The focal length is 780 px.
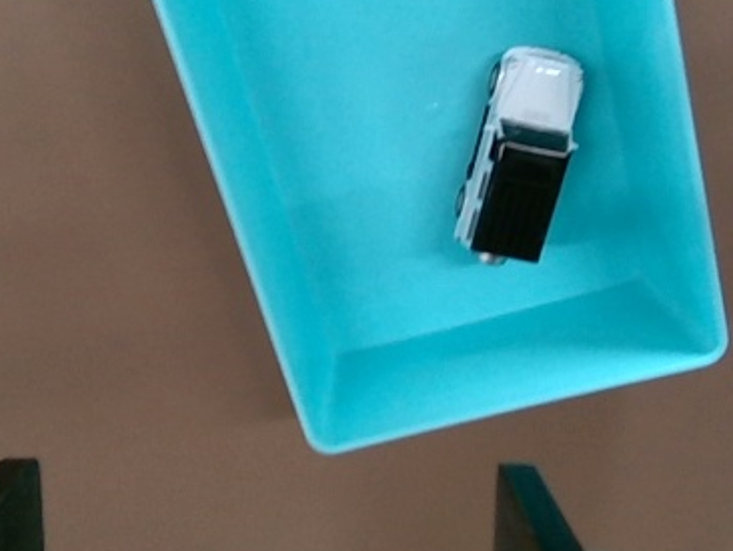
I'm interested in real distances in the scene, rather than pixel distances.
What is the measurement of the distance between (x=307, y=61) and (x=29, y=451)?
357 millimetres

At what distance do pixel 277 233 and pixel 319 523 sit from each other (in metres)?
0.24

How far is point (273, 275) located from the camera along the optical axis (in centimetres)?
45.2

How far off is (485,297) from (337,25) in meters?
0.21

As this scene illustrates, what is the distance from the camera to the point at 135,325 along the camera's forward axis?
54.0cm

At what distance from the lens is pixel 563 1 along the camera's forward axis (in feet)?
1.52

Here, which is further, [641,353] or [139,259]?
[139,259]

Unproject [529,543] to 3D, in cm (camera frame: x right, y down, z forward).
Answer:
(2.6, 4.2, 12.9)

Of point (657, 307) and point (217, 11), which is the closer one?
point (217, 11)

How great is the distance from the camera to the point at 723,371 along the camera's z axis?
55.8 cm

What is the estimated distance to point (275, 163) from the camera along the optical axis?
1.634 ft

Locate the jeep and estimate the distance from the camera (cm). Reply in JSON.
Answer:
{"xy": [523, 155], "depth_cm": 44.9}

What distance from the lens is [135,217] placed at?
0.51 metres

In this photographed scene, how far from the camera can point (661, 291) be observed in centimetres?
49.7

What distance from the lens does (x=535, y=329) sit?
0.52 meters

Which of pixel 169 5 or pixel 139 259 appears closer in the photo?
pixel 169 5

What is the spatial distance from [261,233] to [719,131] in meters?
0.30

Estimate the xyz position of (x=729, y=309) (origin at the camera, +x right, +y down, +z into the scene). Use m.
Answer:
(0.246, 0.022, 0.541)
